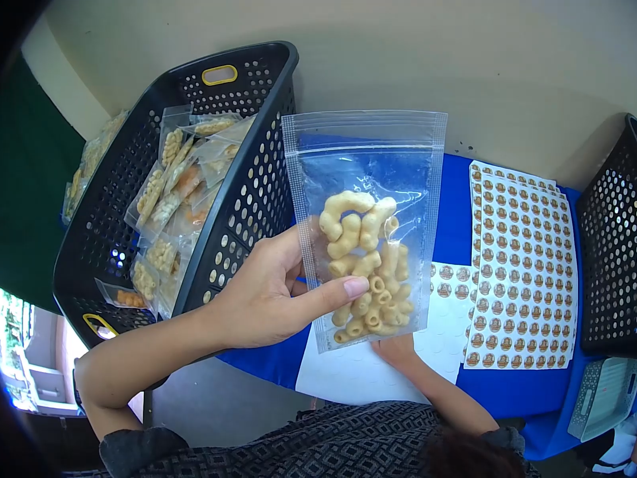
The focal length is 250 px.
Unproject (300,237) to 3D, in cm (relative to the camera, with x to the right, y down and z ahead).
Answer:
(-1.1, -0.1, 15.1)

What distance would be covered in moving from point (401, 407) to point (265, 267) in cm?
36.0

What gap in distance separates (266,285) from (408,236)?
0.097 metres

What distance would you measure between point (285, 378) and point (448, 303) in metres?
0.370

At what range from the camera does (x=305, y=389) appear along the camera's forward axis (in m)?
0.428

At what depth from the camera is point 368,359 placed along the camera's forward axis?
1.400 feet

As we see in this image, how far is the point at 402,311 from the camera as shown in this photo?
17.1cm

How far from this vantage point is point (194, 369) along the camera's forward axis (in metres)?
1.196

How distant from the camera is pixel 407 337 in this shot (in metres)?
0.414

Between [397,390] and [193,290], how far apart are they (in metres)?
0.406

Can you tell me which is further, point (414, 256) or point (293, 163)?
point (414, 256)

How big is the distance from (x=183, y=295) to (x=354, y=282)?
0.156 metres

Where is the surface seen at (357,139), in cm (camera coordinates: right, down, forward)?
(2.1, -5.7, 13.0)

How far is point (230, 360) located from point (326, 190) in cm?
50.0

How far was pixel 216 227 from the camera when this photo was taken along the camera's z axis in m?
0.231

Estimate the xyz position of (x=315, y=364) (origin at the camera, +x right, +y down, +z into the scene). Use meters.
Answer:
(-0.012, 0.250, 0.443)

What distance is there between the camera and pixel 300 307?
13.7 centimetres

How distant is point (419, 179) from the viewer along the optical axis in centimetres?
14.3

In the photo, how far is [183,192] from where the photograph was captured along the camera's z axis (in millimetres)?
463
